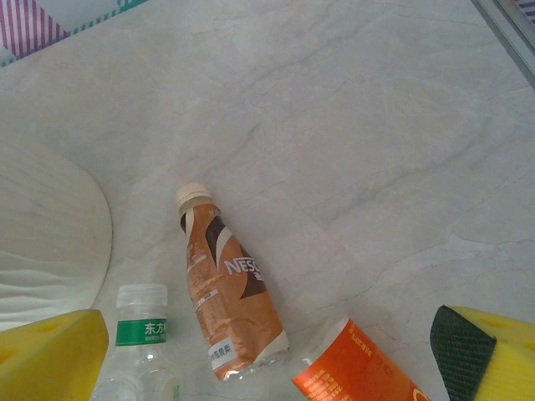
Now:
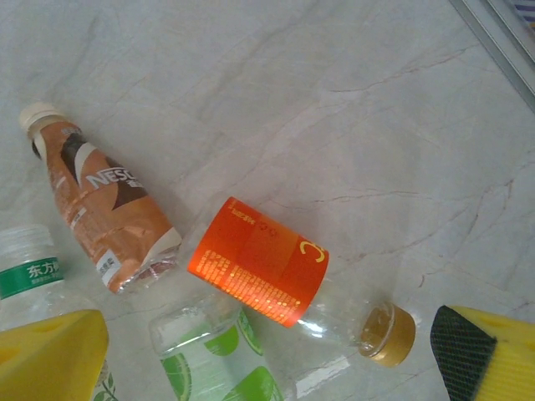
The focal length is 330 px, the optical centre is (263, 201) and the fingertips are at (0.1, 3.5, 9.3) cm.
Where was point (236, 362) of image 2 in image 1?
out of view
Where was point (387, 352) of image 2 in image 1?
out of view
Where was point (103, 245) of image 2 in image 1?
[224, 330]
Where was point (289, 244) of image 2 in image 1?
[402, 388]
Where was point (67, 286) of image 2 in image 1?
[165, 348]
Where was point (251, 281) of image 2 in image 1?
out of view
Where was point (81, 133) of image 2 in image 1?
[221, 216]
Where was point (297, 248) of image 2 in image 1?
[410, 396]
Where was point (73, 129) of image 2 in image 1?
[217, 211]
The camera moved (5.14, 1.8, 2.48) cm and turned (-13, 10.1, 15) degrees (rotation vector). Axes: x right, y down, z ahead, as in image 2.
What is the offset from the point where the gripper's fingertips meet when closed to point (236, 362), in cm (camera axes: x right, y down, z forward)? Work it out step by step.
In image 1: out of view, so can't triangulate
Depth by eye: about 20.4 cm
Right of the camera: about -1.7 cm
Down from the camera: about 10.1 cm
Offset = (right, down, depth) - fingertips = (-1.7, 10.1, 20.4) - (0.1, 3.5, 9.3) = (-1.8, 6.6, 11.1) cm
Between the fingers? no
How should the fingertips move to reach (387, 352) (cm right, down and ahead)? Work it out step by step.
In image 1: out of view, so can't triangulate
Depth by eye: about 20.5 cm
Right of the camera: about 7.8 cm
Down from the camera: about 9.5 cm
Offset = (right, down, depth) - fingertips = (7.8, 9.5, 20.5) - (0.1, 3.5, 9.3) = (7.7, 6.0, 11.2) cm
Between the fingers? no
